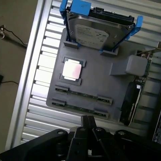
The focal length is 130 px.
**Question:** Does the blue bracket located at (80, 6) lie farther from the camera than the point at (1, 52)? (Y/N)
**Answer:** N

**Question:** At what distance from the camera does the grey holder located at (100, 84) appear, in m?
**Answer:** 0.340 m

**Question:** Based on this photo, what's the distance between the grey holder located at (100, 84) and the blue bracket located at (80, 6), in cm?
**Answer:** 20.0 cm

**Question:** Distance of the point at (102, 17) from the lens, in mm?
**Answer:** 190 mm

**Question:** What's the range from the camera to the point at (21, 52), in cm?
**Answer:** 116.4 cm

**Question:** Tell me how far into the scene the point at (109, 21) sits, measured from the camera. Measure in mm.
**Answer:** 189 mm

